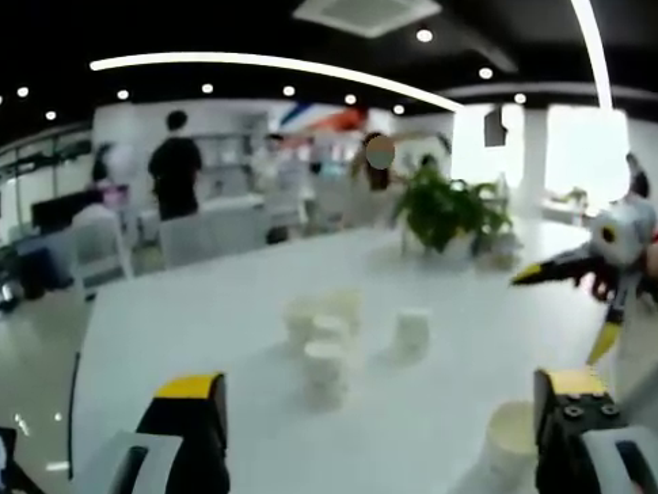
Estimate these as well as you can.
The spot at pixel column 459, row 458 has a depth from the camera of 0.25m.
The estimated depth of the spot at pixel column 456, row 25 from the camera is 2.45m.
The spot at pixel column 584, row 152 sits 3.45m from the camera.
The distance between the lens and the spot at pixel column 265, row 247 is 1.19m.
